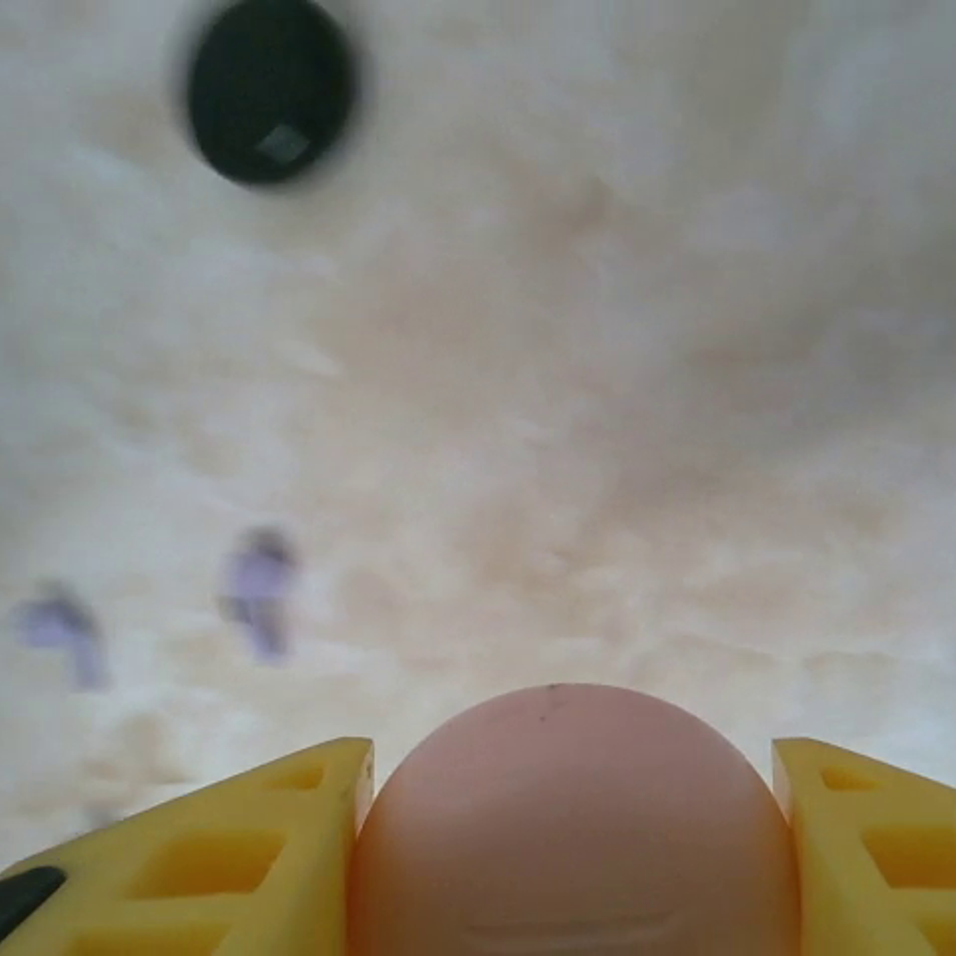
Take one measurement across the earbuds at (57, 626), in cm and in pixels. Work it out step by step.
Actual size ≈ 3.5 cm
Edge pixels: (32, 600), (106, 675)
Size in the image = √((106 − 32)² + (675 − 600)²) = 105 px
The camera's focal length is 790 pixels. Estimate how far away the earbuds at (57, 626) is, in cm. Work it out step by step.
Distance = focal length × actual size ÷ size in the image = 790 × 3.5 ÷ 105 = 26.3 cm
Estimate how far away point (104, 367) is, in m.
0.24
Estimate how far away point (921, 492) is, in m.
0.16
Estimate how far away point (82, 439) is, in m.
0.24
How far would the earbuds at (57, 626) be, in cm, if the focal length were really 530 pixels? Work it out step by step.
Distance = focal length × actual size ÷ size in the image = 530 × 3.5 ÷ 105 = 17.7 cm
